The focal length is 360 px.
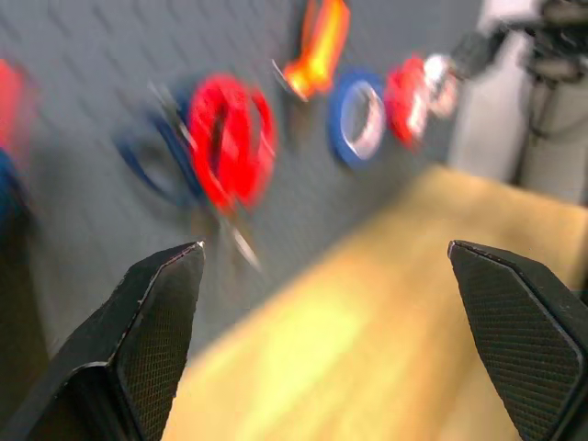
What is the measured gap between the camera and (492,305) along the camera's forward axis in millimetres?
83

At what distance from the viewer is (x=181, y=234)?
311 millimetres

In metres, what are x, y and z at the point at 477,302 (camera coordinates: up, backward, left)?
(-0.020, -0.090, -0.046)

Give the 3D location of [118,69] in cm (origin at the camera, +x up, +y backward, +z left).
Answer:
(10.2, -23.8, 11.6)

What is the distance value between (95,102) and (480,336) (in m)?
0.250

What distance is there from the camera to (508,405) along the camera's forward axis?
0.251ft

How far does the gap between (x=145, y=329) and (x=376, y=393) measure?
0.343 meters

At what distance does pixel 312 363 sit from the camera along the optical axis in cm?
38.5

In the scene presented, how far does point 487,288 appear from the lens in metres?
0.085

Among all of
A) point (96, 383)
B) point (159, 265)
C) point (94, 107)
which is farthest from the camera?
point (94, 107)

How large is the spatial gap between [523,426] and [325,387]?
31.7 centimetres

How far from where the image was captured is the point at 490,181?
69.2 centimetres

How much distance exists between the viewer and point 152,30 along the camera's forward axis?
0.246 m

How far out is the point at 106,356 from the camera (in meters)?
0.057

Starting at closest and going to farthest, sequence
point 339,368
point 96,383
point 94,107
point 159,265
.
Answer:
point 96,383 < point 159,265 < point 94,107 < point 339,368

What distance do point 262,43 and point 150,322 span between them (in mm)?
297

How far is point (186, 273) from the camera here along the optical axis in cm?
8.9

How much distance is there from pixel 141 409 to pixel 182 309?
0.081ft

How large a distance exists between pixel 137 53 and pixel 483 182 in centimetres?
64.9

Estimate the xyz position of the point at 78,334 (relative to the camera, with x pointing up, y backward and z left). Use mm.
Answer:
(-20, -63, 38)

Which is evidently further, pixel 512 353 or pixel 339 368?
pixel 339 368

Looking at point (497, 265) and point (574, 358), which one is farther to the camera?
point (497, 265)

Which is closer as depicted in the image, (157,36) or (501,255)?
(501,255)
